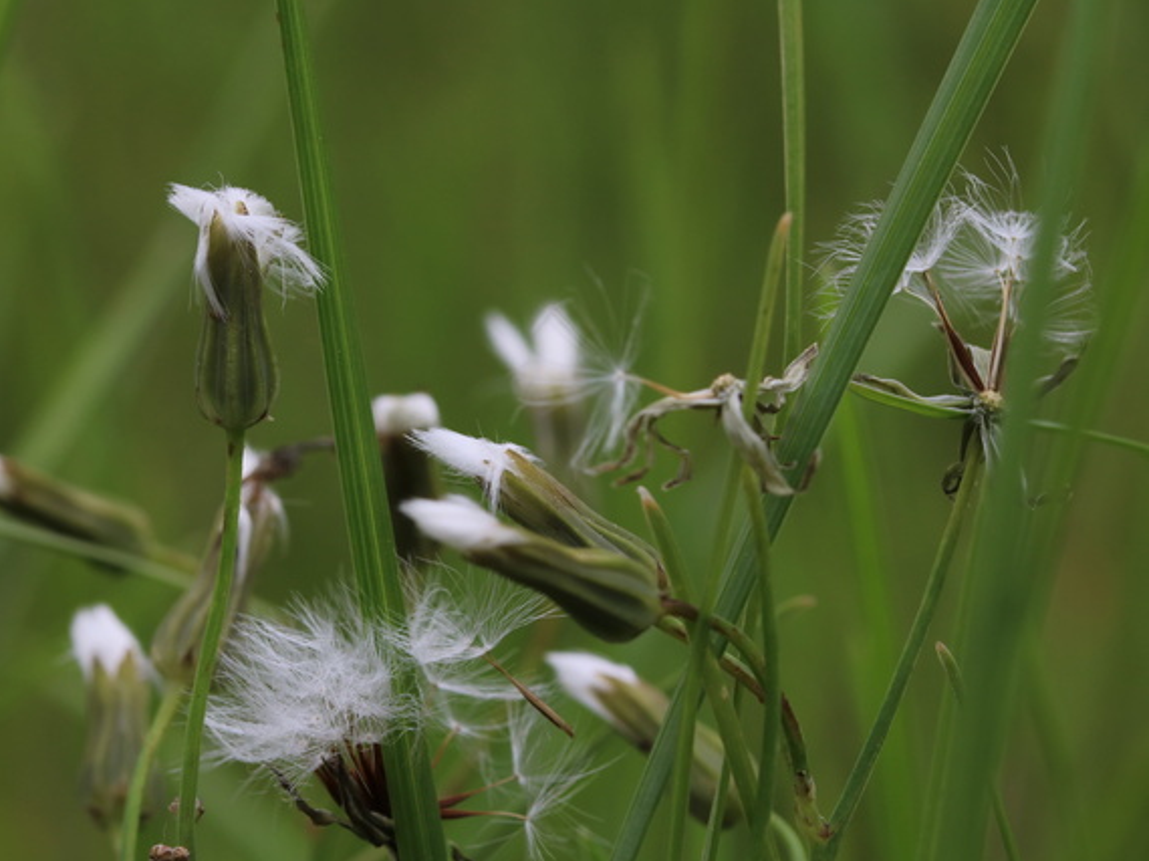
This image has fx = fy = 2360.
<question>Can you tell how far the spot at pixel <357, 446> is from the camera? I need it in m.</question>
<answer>Its depth is about 0.150 metres.</answer>
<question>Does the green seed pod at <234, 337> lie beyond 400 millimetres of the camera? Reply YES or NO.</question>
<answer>NO</answer>
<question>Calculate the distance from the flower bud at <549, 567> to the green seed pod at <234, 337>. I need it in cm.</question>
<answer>It comes to 2.8 centimetres.</answer>
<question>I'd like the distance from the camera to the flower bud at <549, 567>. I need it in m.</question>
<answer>It's about 0.142 metres away.</answer>
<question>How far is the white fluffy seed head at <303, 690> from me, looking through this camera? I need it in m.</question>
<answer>Around 0.158 metres.</answer>
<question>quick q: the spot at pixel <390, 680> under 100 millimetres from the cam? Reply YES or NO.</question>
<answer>NO</answer>
